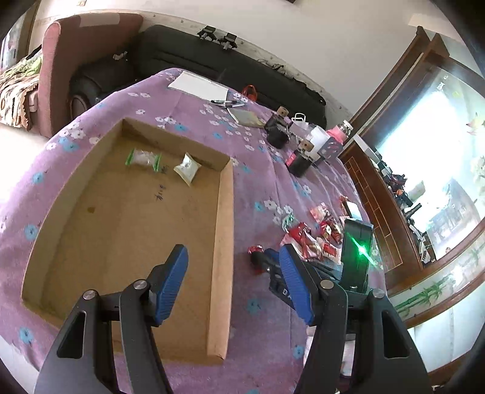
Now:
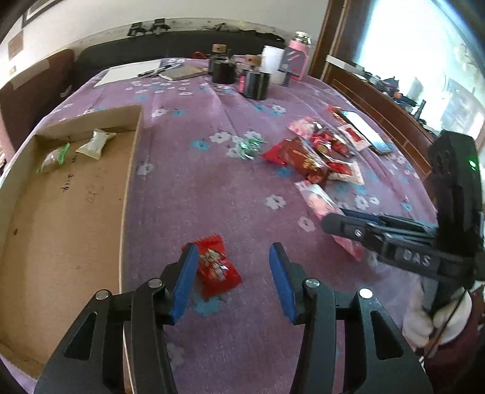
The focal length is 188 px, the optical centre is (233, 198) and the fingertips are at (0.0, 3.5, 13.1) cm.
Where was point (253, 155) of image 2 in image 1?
[289, 228]
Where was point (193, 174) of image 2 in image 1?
[253, 228]
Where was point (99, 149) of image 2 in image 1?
[191, 177]
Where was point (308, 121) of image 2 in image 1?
[323, 207]
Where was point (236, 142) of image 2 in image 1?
[279, 213]
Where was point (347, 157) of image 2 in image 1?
[338, 243]
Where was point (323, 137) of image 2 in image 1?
[328, 224]
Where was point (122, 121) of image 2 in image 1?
[210, 160]
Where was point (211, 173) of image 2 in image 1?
[263, 232]
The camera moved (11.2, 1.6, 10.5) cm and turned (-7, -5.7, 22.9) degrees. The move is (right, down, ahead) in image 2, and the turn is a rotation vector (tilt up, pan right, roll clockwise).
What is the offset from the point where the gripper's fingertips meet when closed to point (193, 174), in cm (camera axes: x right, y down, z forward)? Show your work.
Match in image 1: (253, 228)
Lens distortion: small
Without the rotation = (253, 228) rotated by (7, 5.7, -22.9) degrees = (277, 192)
Disparity in x = 277 - 193 = 84 px
Pixels from centre = 277 - 233 = 44 px
Depth = (focal length * move right - pixels from centre * move ahead) / disparity = (188 * 11.2 - 44 * 10.5) / 84 = (2105.6 - 462) / 84 = 1643.6 / 84 = 19.6 cm
Right of the camera ~ -4.3 cm
Down from the camera ~ -2.7 cm
Offset = (right, down, depth) - fingertips = (-4.3, -2.7, 19.6) - (0.0, 3.5, 13.1) = (-4.3, -6.2, 6.5) cm
Between the fingers? no
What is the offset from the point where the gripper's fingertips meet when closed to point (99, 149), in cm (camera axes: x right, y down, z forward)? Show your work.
Match in image 1: (191, 177)
Lens distortion: too large to triangulate
Depth by eye ~ 18.0 cm
Right of the camera ~ -16.4 cm
Down from the camera ~ -6.0 cm
Offset = (right, down, depth) - fingertips = (-16.4, -6.0, 18.0) - (0.0, 3.5, 13.1) = (-16.4, -9.5, 4.9) cm
Between the fingers? no
